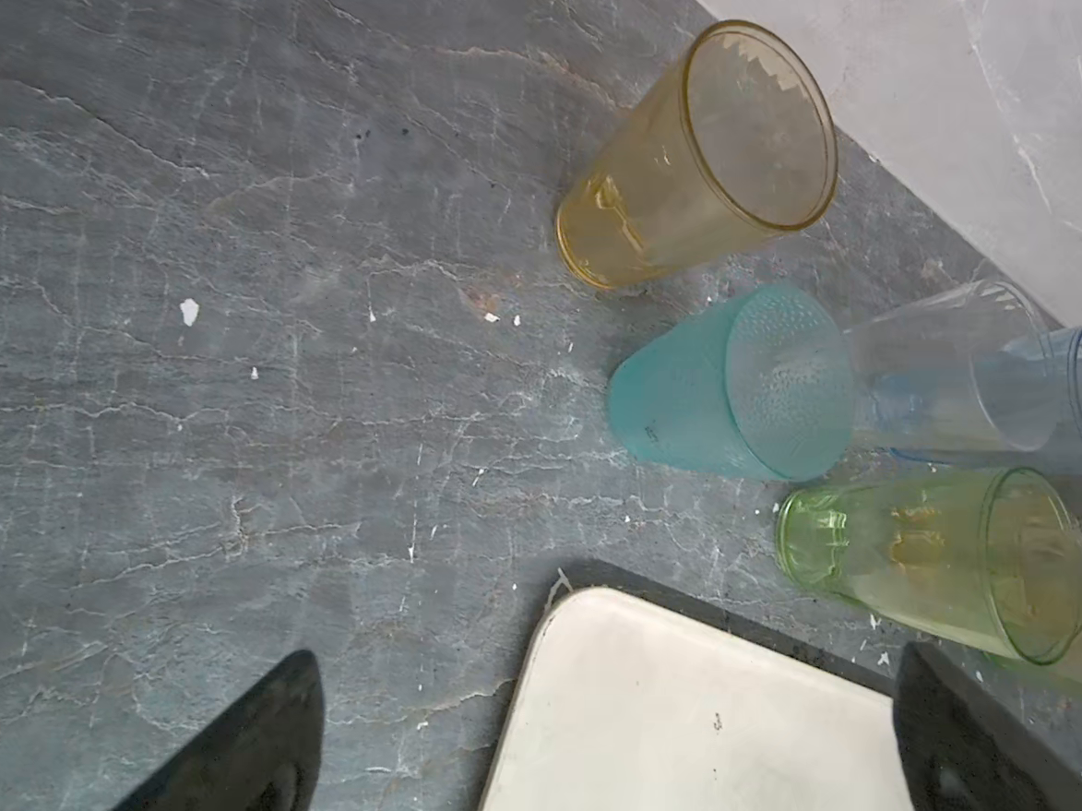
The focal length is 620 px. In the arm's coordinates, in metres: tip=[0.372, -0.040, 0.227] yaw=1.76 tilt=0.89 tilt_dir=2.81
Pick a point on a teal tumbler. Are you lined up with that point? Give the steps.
Teal tumbler: pixel (733, 398)
Spot straight below the gripper: (362, 583)
Gap right in the picture ~ 0.114 m
Gap up in the picture ~ 0.068 m
Picture right, in the arm's axes = (cos(yaw), sin(yaw)) = (cos(1.76), sin(1.76)) = (-0.188, 0.982)
Picture up, in the arm's axes = (-sin(yaw), cos(yaw)) = (-0.982, -0.188)
Move = gap right * picture right + gap up * picture up = 0.114 * (-0.188, 0.982) + 0.068 * (-0.982, -0.188) = (-0.088, 0.099) m
Goal = tip + move = (0.372, -0.040) + (-0.088, 0.099) = (0.284, 0.059) m
Length of the move = sqrt((-0.088)**2 + 0.099**2) = 0.132 m
Lined up (within 0.02 m)? 0.132 >= 0.02, so no
